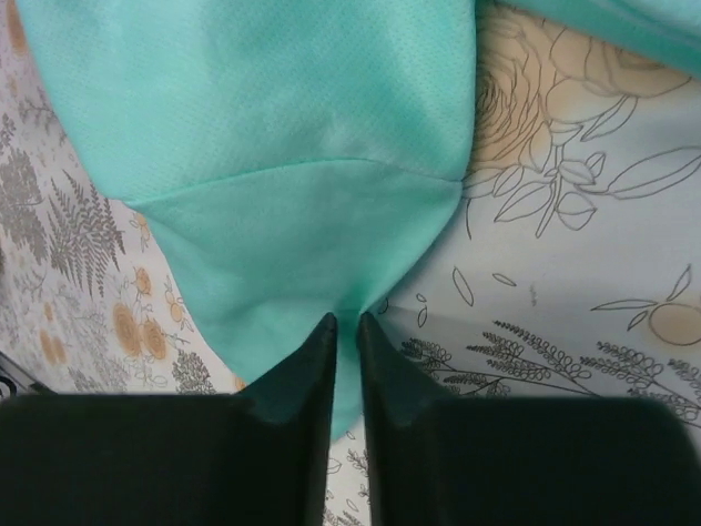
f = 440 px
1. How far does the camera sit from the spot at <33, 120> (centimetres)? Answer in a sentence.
The estimated depth of the spot at <33, 120> from the camera is 33.8 cm.
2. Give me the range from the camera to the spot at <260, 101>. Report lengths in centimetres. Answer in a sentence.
The camera is separated from the spot at <260, 101> by 10.5 cm.
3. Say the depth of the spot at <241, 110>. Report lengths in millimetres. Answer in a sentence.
The camera sees the spot at <241, 110> at a depth of 106 mm.
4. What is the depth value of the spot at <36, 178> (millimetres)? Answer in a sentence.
The spot at <36, 178> appears at a camera distance of 363 mm.
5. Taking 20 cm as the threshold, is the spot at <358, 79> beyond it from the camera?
no
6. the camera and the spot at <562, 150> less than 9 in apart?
yes
